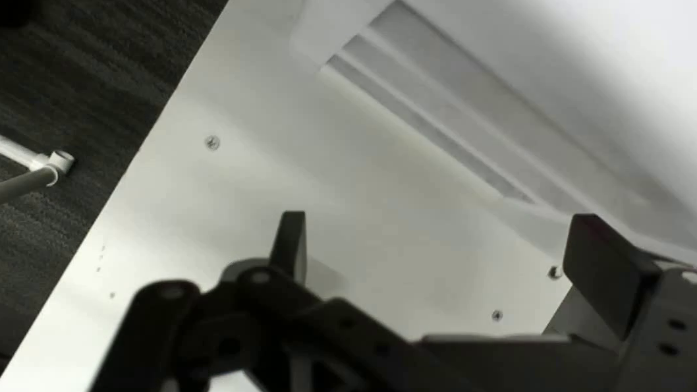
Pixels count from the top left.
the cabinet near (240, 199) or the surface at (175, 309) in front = The surface at (175, 309).
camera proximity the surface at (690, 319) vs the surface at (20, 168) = The surface at (690, 319).
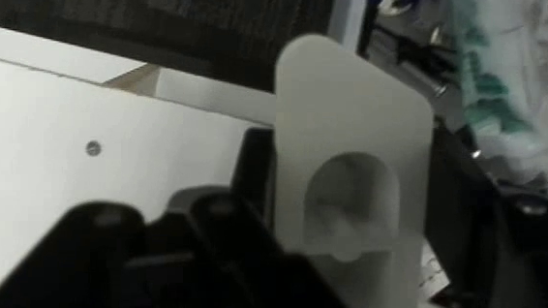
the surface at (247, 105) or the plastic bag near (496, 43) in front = The plastic bag near (496, 43).
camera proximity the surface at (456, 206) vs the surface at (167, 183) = The surface at (456, 206).
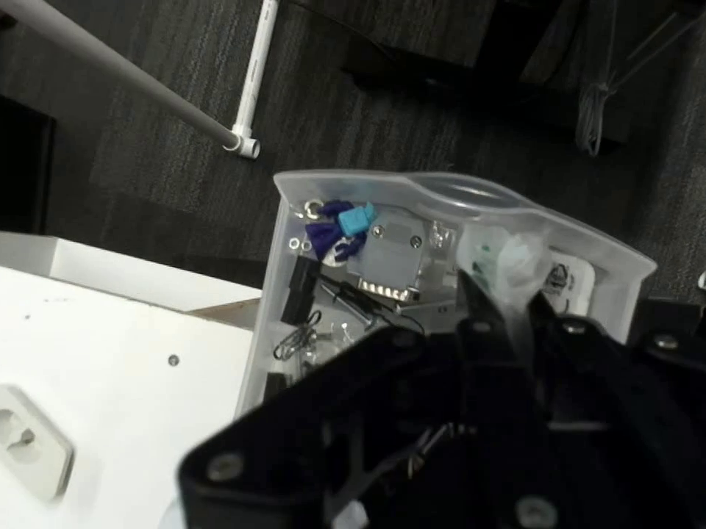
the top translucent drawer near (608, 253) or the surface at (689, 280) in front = The top translucent drawer near (608, 253).
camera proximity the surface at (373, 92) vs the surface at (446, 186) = The surface at (446, 186).
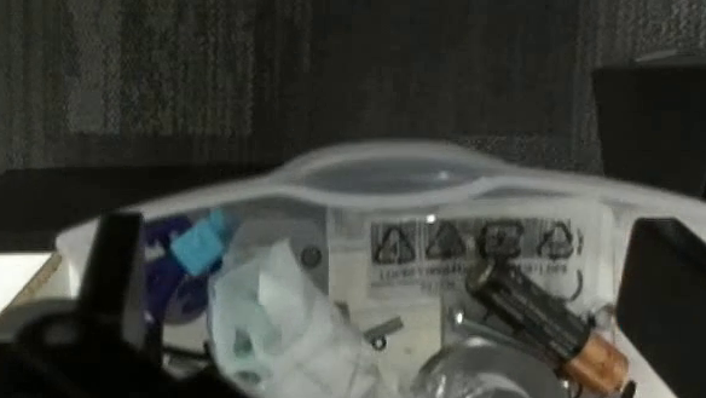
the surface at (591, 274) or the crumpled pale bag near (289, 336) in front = The crumpled pale bag near (289, 336).
